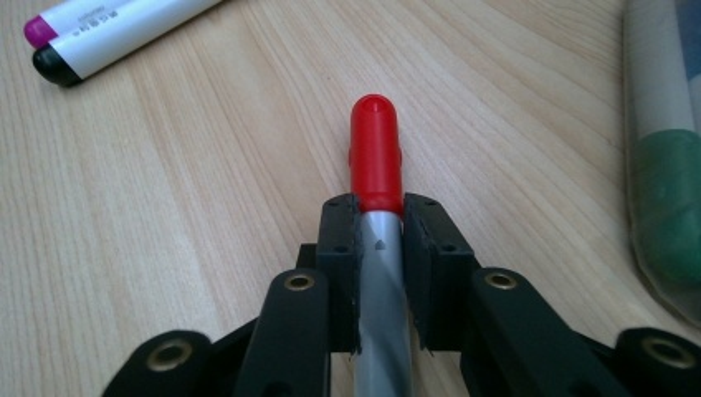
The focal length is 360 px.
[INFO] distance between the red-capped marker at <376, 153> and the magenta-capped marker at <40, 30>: 14.2 centimetres
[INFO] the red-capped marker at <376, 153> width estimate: 1.5 centimetres
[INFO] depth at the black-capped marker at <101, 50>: 13.7 centimetres
